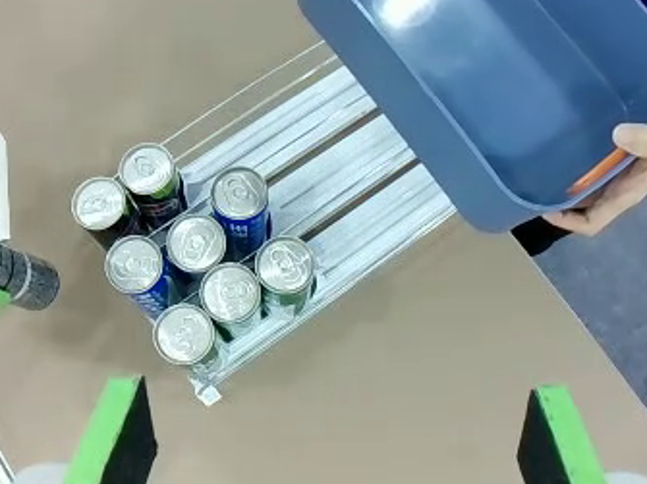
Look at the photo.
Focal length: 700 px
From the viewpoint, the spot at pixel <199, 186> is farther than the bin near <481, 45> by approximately 20.0 centimeters.
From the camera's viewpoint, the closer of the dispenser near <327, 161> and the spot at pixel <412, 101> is the spot at pixel <412, 101>.
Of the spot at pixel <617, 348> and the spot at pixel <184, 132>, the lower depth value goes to the spot at pixel <184, 132>.
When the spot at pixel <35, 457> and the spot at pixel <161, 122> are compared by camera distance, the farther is the spot at pixel <161, 122>.
